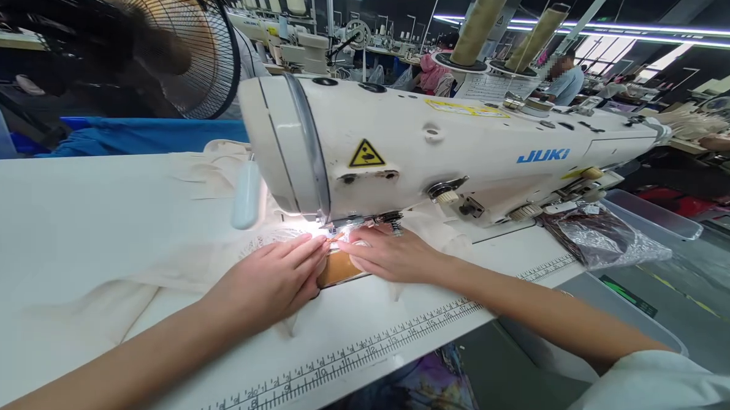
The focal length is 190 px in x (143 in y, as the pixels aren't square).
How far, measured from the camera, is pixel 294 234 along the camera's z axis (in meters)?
0.30

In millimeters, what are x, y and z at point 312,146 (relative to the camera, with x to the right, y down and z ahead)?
(-25, -37, 98)

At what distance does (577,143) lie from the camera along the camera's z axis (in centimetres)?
16.4

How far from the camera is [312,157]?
3.91 inches

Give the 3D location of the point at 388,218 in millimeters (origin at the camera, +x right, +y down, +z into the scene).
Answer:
(25, 19, 202)

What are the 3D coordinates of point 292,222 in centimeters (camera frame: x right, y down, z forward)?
(-11.5, 3.9, 32.1)

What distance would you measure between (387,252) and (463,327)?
0.15m

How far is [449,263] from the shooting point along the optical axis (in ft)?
0.74

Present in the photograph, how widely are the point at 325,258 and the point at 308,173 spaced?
20.7 cm

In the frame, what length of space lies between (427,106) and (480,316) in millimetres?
315

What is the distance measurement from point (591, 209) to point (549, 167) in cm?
35.9

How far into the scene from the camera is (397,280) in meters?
0.23

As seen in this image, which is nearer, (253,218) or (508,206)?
(253,218)

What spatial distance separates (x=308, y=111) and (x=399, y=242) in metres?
0.20

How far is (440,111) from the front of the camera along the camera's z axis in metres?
0.13

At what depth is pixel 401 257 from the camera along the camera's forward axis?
22.9 cm

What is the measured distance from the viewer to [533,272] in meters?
0.28

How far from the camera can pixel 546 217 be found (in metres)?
0.36

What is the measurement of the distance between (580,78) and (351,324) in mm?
2894
